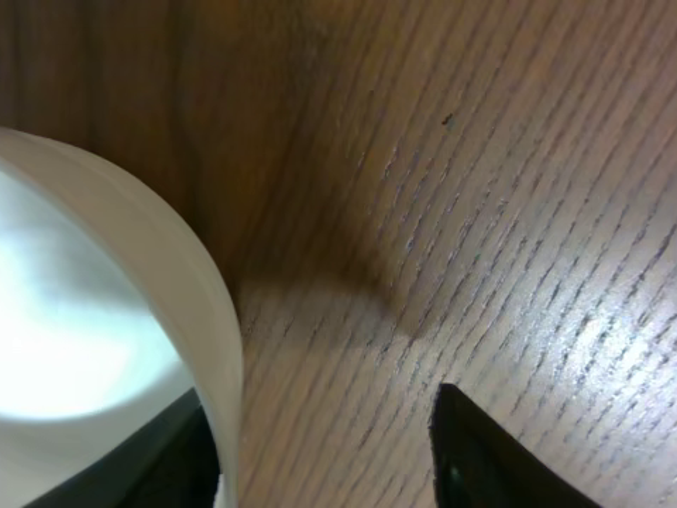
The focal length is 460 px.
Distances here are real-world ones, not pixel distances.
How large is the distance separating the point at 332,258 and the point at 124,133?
0.053 meters

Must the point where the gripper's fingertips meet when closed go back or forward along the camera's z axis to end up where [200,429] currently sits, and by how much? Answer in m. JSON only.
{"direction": "back", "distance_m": 0.018}

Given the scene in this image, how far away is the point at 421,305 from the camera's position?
0.106m

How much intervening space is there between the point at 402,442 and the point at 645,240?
74 mm

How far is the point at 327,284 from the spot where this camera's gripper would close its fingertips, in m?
0.030

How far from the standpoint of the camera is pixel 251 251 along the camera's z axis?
10.5cm

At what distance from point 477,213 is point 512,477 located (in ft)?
0.179

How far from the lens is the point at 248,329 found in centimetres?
11.2

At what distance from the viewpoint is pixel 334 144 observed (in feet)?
0.314

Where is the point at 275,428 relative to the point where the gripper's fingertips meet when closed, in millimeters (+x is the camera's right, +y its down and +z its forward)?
(-14, 12, 26)

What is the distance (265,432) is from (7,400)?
0.222 feet

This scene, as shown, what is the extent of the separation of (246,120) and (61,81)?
41 millimetres

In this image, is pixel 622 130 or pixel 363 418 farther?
pixel 363 418

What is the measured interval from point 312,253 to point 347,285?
0.037 ft

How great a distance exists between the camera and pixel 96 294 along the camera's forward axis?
103 millimetres

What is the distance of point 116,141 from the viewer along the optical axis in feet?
0.324

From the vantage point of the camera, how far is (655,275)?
0.100 meters

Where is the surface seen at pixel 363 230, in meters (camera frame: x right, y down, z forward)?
(0.005, -0.005, 0.101)

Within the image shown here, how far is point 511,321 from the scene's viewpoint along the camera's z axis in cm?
10.6

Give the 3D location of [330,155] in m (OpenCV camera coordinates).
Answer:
(-0.002, -0.021, 0.097)

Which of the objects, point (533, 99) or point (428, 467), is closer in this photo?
point (533, 99)

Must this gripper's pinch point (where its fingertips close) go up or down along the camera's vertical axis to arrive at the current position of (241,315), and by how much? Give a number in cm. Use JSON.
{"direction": "up", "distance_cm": 2.0}

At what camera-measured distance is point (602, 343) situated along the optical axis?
0.106 metres

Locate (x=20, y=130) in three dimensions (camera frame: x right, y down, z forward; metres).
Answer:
(-0.071, -0.028, 0.099)
